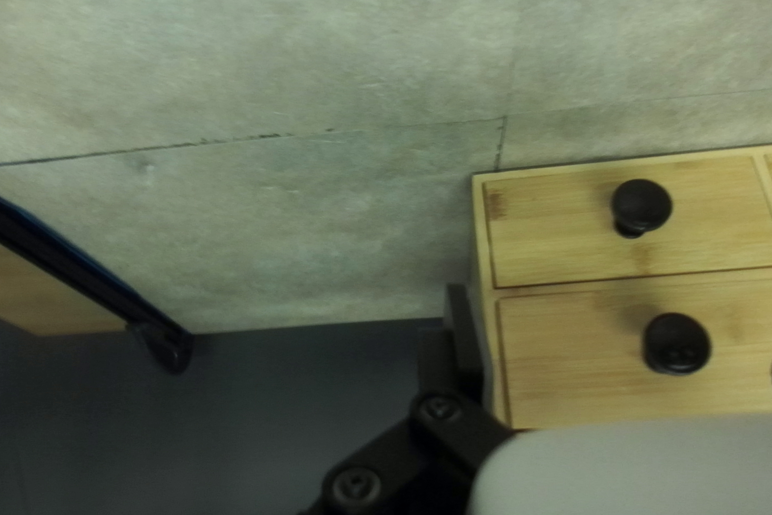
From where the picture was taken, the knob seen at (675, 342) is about 25.7cm away.
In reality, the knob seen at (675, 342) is 2.9cm wide.
